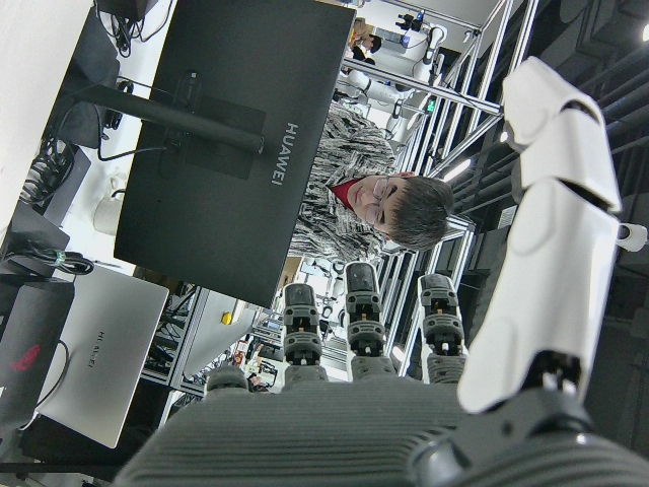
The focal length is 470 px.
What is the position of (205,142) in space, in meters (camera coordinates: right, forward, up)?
(-0.210, 0.818, 0.182)

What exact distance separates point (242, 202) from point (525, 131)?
28.86 inches

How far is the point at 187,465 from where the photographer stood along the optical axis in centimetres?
9.6

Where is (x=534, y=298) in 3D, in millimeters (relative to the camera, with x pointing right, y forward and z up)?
(38, 85, -9)

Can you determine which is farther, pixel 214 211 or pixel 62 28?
pixel 214 211

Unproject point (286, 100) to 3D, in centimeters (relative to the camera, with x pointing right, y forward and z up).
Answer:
(-6.7, 79.7, 24.8)

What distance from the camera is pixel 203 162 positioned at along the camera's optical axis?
82.0cm

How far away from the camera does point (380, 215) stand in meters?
1.131

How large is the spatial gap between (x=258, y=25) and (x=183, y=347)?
1723 mm

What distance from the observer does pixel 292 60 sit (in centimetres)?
79.5

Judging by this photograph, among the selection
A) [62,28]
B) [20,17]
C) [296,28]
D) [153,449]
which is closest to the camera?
[153,449]

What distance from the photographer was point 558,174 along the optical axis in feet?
0.307

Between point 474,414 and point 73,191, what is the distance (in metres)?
0.907

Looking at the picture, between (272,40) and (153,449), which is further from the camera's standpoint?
(272,40)

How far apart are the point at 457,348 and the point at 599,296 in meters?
0.106

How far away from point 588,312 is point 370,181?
3.712ft

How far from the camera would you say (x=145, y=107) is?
2.394 feet

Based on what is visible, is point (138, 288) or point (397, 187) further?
point (397, 187)

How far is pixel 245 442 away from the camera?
0.096 metres

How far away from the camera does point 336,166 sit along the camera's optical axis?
4.481 ft

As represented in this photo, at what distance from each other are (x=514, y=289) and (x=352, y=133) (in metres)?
1.366

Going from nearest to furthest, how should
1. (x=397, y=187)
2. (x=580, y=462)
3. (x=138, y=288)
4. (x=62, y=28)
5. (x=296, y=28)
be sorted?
(x=580, y=462) < (x=62, y=28) < (x=296, y=28) < (x=138, y=288) < (x=397, y=187)

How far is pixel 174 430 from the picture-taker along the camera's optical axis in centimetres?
9.7
